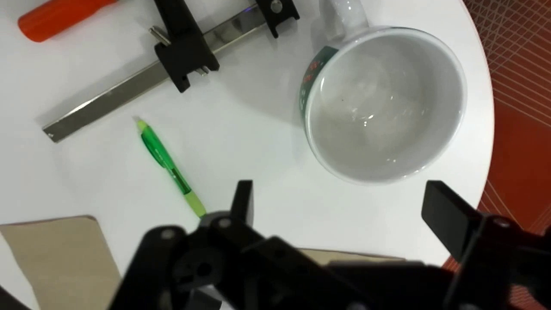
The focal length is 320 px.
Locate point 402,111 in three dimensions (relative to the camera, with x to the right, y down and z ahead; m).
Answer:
(0.117, -0.042, 0.298)

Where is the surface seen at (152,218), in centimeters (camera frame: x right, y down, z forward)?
(-14.0, 6.9, 35.1)

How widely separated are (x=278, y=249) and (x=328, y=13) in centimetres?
23.7

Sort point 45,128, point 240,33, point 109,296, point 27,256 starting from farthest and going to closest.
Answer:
point 109,296 > point 27,256 > point 45,128 > point 240,33

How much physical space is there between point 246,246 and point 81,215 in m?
0.323

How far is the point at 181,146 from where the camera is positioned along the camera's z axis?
1.036 ft

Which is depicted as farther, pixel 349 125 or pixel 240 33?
pixel 349 125

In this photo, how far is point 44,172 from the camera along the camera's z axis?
0.318 metres

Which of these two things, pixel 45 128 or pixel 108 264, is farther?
pixel 108 264

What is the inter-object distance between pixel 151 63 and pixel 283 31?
4.62 inches

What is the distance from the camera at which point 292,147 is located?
32.6cm

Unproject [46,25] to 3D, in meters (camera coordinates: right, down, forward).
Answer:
(-0.181, -0.102, 0.247)

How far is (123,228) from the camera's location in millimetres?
355

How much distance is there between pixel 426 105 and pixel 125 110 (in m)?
0.273

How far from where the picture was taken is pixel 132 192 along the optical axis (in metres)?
0.335

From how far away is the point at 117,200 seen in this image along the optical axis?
339 mm

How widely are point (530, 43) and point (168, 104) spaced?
66.4cm

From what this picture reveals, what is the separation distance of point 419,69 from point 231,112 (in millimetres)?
172

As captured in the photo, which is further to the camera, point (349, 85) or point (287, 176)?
point (287, 176)

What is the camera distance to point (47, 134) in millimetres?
285

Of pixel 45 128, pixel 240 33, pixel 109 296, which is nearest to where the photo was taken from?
pixel 240 33

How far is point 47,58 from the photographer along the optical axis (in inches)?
10.58

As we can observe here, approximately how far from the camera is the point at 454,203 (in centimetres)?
13.4
